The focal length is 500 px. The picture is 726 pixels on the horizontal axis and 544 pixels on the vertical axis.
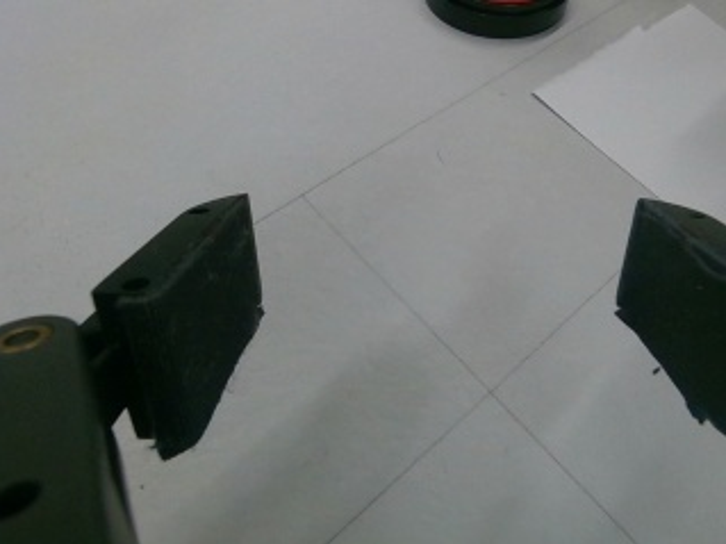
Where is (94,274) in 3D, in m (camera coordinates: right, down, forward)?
(-0.084, 0.001, 0.162)

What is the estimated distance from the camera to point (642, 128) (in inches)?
7.35

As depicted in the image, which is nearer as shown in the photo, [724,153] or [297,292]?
[297,292]

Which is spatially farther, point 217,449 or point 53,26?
point 53,26

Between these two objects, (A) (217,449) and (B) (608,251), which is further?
(B) (608,251)

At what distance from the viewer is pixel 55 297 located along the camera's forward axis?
0.520 ft

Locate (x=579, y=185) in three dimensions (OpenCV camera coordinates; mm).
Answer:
(79, -32, 173)

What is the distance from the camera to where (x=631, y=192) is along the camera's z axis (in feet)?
0.562

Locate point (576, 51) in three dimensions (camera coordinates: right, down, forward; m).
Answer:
(0.096, -0.099, 0.213)

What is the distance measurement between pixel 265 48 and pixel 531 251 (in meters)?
0.145

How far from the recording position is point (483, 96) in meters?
0.199

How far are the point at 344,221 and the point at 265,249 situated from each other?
28 mm

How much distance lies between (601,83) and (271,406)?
7.20 inches

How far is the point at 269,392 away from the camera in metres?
0.140

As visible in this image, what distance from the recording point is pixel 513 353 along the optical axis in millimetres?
142

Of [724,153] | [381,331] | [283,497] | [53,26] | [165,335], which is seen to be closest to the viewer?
[165,335]

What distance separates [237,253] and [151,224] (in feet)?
0.298

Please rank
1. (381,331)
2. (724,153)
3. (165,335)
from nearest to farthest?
(165,335), (381,331), (724,153)

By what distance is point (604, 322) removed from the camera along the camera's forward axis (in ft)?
0.478

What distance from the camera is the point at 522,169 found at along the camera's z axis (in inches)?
7.03

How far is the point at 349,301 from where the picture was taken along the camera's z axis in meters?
0.154

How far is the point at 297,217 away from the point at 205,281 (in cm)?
8.9

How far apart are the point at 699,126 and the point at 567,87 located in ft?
0.179
